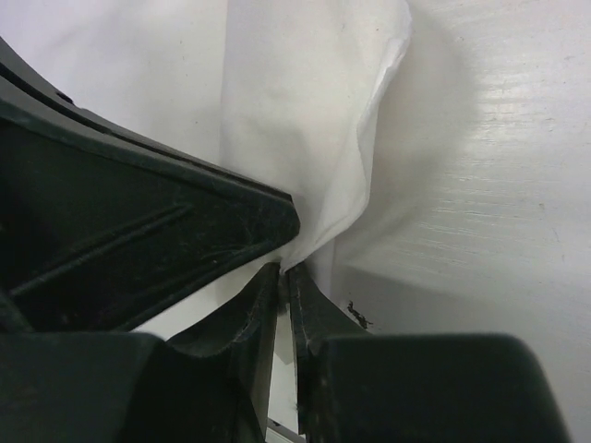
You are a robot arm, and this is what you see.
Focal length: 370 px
The spot at 261,32 sits 0.155 m from the camera.
The spot at 324,195 is more remote from the camera than the spot at 207,400 by 0.094 m.
The distance between the lens and the spot at 45,208 is 0.096 m.
The estimated depth of the spot at 4,328 from the camera is 0.091 m.
The distance between the camera and the spot at 452,15 comes out to 0.111 m.
The camera sees the spot at 548,305 at a depth of 0.106 m.
